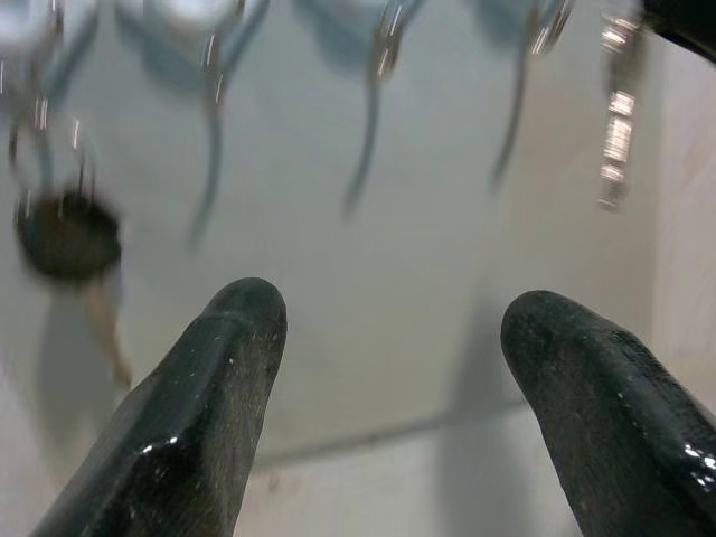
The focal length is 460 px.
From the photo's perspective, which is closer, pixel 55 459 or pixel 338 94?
pixel 338 94

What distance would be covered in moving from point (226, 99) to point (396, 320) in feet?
0.397

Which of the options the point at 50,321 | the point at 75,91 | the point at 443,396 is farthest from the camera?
the point at 443,396

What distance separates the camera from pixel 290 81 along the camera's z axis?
0.177 meters

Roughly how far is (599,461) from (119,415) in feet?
0.226

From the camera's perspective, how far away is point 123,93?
166 millimetres

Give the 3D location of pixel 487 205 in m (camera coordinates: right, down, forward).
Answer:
(0.057, -0.029, 0.209)

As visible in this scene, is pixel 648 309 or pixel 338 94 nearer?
pixel 338 94

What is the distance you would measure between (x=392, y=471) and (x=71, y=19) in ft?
0.814

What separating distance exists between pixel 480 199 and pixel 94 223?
0.155 m

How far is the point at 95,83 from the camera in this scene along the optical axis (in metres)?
0.164

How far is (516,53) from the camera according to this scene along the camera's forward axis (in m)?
0.190

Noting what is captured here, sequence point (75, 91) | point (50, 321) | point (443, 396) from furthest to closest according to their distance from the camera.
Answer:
1. point (443, 396)
2. point (50, 321)
3. point (75, 91)

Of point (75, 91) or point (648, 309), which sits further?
point (648, 309)

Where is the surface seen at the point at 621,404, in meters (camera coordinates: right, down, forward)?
(0.035, 0.019, 0.062)

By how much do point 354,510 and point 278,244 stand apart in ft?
0.523

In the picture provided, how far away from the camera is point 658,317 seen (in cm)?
25.5

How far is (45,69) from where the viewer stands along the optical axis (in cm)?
15.8

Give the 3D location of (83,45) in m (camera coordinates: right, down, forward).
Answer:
(-0.098, -0.078, 0.159)

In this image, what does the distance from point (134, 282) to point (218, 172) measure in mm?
57

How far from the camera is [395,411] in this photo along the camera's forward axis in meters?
0.238

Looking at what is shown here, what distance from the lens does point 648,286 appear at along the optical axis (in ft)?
0.811

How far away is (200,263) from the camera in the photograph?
7.48 inches
